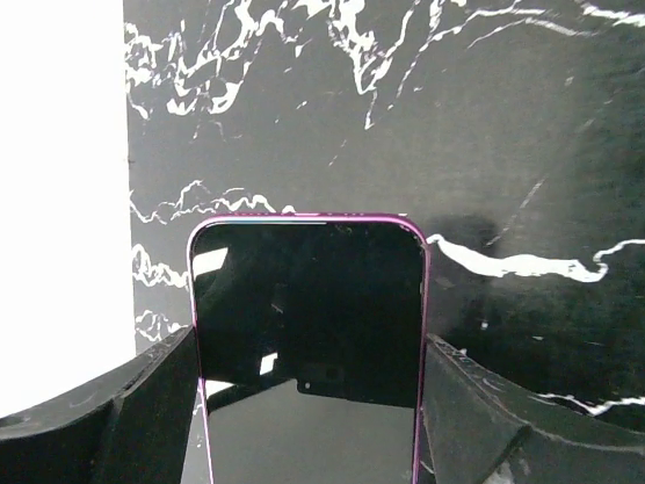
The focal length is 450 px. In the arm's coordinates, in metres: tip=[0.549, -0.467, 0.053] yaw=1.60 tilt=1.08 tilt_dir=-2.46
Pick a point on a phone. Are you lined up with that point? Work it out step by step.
Phone: at (309, 302)
Spot straight below the gripper: (313, 341)
Error right in the image: about 0.010 m
Error up in the image: about 0.015 m
Image right, in the arm's axes = (cos(yaw), sin(yaw)) = (cos(1.60), sin(1.60)) = (-0.029, 1.000)
Image up, in the arm's axes = (-sin(yaw), cos(yaw)) = (-1.000, -0.029)
Move = error right * image right + error up * image up = 0.010 * (-0.029, 1.000) + 0.015 * (-1.000, -0.029) = (-0.015, 0.010) m
New position = tip + move = (0.549, -0.467) + (-0.015, 0.010) = (0.534, -0.457) m
Length of the move = sqrt((-0.015)^2 + 0.010^2) = 0.018 m
Lined up (within 0.02 m)? 0.018 < 0.02, so yes
